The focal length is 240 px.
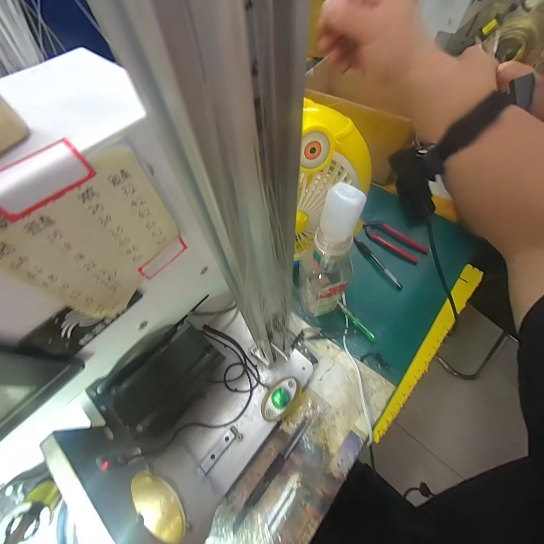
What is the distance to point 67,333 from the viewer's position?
5.86 inches

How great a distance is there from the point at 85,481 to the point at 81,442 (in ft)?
0.119

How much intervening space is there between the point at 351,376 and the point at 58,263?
36.4 cm

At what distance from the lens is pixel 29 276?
4.40 inches

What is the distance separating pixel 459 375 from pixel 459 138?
109.0cm

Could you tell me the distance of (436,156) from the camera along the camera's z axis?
27.4cm

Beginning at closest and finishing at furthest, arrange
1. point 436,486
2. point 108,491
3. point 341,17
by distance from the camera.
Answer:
point 108,491
point 341,17
point 436,486

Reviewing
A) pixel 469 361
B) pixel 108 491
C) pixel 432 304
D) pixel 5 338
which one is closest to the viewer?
pixel 5 338

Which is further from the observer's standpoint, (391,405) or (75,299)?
(391,405)

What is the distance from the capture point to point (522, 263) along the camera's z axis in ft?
0.864

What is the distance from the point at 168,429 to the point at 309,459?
0.185 meters

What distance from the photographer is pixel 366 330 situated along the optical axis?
0.371 metres

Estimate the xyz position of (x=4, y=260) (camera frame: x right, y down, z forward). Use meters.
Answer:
(-0.113, -0.005, 0.101)

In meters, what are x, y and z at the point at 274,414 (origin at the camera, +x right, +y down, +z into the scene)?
(0.004, 0.185, 0.311)

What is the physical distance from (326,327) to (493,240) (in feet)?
0.820

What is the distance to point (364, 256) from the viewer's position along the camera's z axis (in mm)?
478

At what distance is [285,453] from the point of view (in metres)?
0.323

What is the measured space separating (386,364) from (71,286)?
1.259 ft

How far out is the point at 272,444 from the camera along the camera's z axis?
0.332 meters

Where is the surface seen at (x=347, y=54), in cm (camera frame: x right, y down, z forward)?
(9.1, -26.2, 28.8)

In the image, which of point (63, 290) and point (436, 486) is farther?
point (436, 486)

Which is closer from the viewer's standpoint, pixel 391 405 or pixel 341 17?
pixel 341 17

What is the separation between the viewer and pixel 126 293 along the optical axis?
15.8 centimetres
